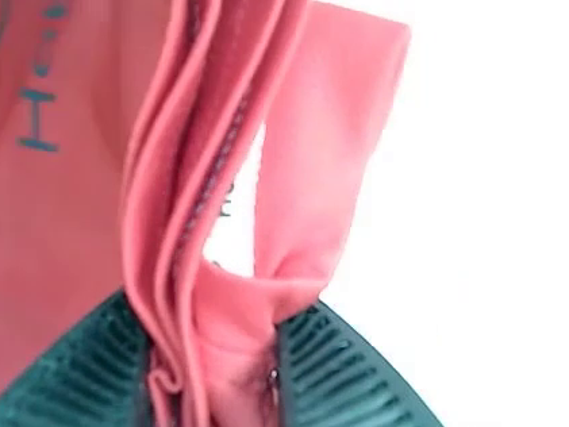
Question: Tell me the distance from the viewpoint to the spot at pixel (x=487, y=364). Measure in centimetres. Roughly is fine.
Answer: 27 centimeters

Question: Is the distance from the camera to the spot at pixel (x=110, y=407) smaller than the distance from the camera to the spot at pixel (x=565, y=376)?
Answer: yes

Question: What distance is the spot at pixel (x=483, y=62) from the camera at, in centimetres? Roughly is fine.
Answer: 25 centimeters

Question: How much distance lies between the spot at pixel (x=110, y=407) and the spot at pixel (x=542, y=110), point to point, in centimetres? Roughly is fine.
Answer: 22 centimeters

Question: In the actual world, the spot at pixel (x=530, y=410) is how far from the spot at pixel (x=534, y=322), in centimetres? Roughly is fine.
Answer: 4 centimeters

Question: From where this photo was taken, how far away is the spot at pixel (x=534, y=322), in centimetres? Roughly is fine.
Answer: 27 centimeters

